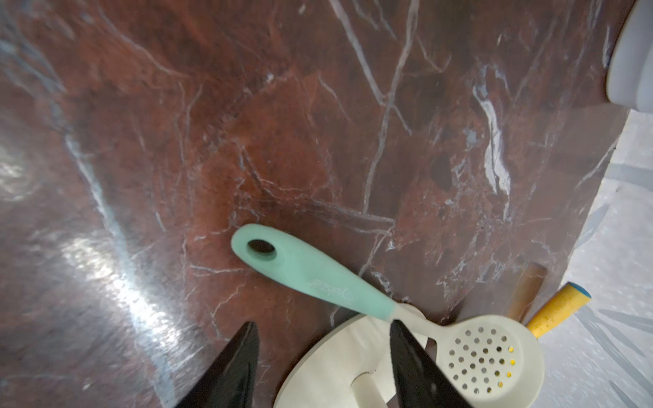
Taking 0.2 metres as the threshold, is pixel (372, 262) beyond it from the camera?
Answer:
no
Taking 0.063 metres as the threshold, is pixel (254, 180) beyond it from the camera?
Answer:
yes
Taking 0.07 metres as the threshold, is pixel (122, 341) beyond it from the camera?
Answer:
yes
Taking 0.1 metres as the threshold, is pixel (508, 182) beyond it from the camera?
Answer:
yes
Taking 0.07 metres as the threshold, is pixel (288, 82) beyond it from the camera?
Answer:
yes
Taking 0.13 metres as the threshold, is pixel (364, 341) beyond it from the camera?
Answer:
yes
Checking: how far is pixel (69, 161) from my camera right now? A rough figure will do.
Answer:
approximately 0.07 metres
